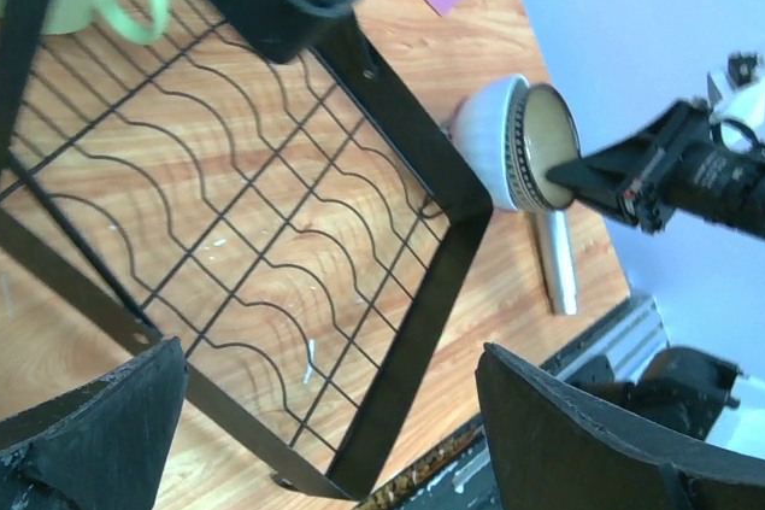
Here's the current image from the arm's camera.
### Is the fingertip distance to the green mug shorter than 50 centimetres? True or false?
True

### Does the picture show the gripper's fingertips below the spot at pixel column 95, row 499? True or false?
False

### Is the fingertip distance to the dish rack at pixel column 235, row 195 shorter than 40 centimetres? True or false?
True

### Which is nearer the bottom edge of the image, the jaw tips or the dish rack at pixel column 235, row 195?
The jaw tips

